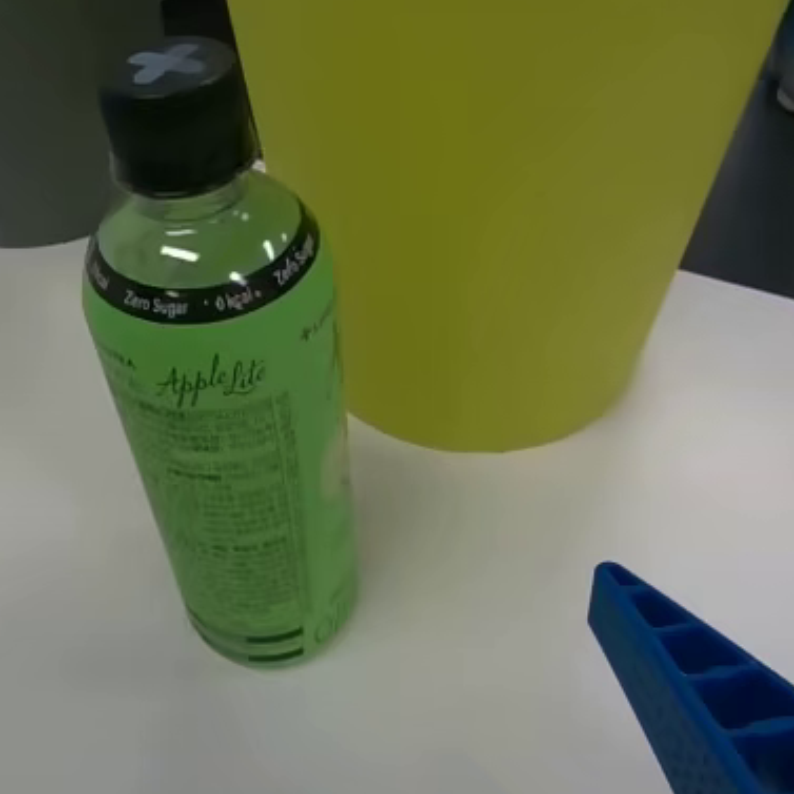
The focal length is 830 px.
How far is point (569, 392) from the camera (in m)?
0.327
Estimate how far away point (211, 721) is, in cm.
27.6
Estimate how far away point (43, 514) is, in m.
0.347
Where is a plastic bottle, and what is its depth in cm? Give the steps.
Position in the image: (224, 371)
Opposite edges: (112, 392), (336, 317)
Apparent span = √((336 − 112)² + (392 − 317)²) = 236 px
Actual span ≈ 5.8 cm
Depth = focal length × actual span ÷ apparent span = 830 × 5.8 ÷ 236 = 20.4 cm
